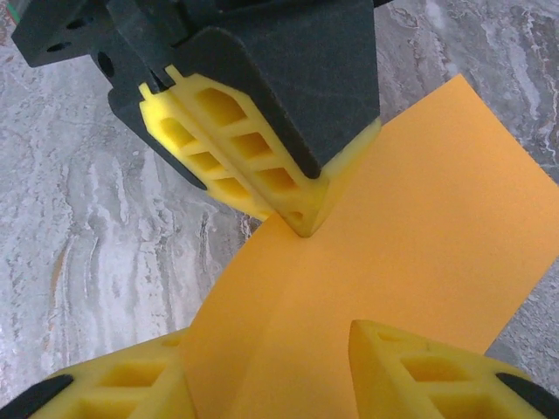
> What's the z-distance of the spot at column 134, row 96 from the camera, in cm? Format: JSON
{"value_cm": 8.4}
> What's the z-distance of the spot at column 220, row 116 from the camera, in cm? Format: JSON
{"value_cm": 8.0}
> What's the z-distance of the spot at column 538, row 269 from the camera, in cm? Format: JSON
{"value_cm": 15.4}
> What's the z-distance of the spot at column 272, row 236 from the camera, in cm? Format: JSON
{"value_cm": 10.7}
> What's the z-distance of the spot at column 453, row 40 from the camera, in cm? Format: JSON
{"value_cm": 22.8}
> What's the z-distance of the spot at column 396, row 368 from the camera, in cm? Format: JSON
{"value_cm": 6.5}
